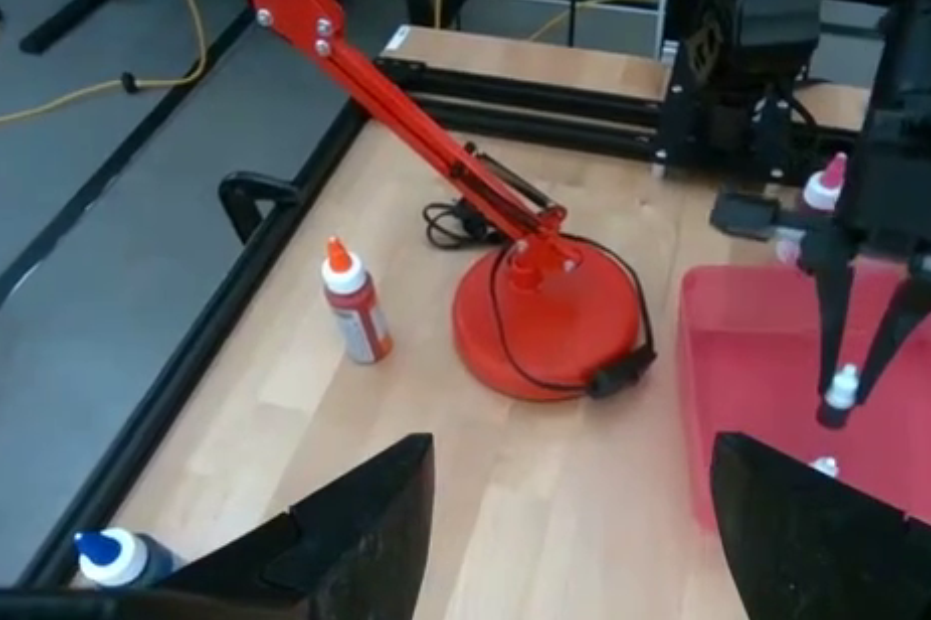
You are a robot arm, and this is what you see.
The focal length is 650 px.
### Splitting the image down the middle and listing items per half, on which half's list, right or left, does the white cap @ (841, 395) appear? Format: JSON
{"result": "right"}

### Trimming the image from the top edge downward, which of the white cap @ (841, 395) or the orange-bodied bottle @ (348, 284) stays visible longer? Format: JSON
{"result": "the white cap"}

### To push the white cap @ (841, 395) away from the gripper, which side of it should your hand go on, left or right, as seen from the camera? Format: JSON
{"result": "left"}

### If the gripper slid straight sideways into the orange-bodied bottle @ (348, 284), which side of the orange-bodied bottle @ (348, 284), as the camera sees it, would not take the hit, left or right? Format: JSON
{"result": "left"}

